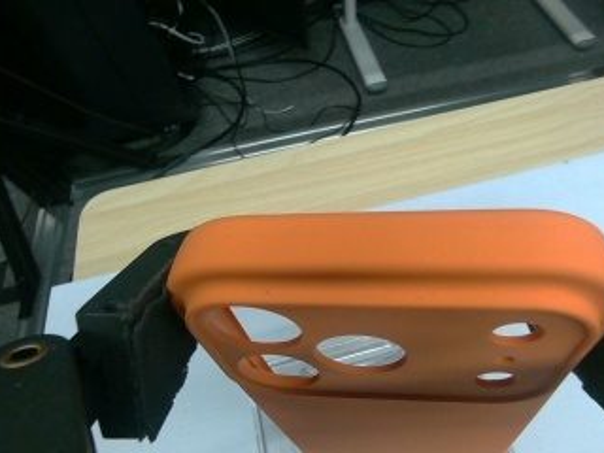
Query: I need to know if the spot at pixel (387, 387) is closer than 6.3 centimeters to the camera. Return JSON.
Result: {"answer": false}
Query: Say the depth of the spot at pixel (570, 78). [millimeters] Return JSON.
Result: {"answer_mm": 1290}
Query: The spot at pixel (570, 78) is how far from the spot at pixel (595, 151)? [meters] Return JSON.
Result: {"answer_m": 1.225}
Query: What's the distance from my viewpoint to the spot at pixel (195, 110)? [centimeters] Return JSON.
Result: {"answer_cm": 143.2}
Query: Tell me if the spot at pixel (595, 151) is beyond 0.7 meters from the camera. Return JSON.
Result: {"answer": false}
